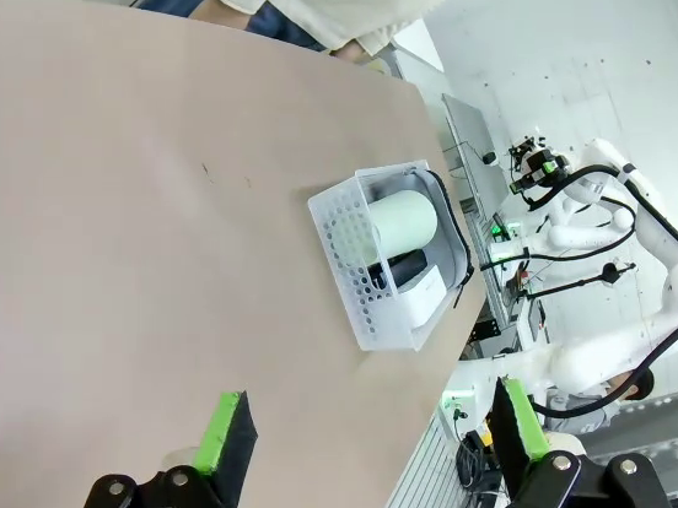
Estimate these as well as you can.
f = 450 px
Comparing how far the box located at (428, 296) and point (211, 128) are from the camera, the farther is the box located at (428, 296).
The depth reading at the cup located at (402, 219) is 0.548 m.
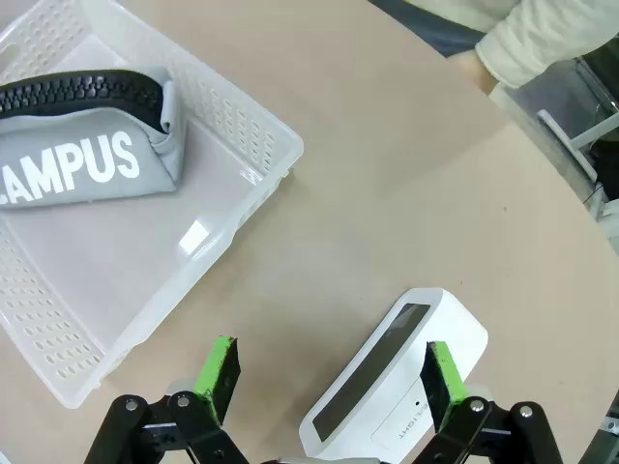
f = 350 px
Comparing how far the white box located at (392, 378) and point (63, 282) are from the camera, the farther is point (63, 282).
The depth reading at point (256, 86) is 0.284 m.
